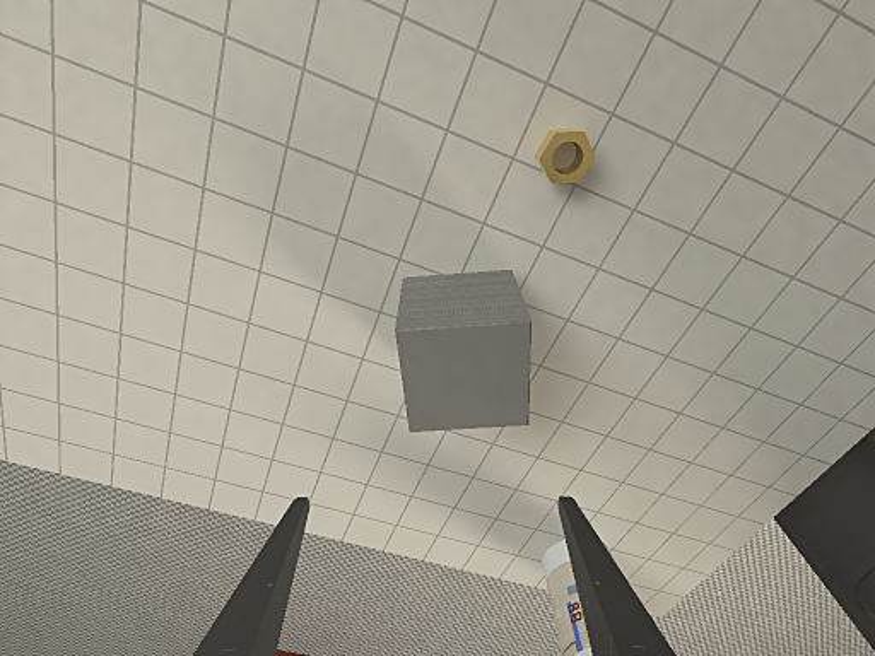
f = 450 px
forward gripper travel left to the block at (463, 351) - 6.4 centimetres
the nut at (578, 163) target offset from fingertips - right by 5.9 centimetres; up by 6.9 centimetres; forward by 10.8 centimetres
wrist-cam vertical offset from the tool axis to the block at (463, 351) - up by 0.8 centimetres
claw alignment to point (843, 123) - right by 16.5 centimetres; up by 8.3 centimetres
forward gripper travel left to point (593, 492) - 11.5 centimetres
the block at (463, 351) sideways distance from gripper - right by 1.2 centimetres
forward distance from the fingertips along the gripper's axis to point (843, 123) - 11.4 centimetres
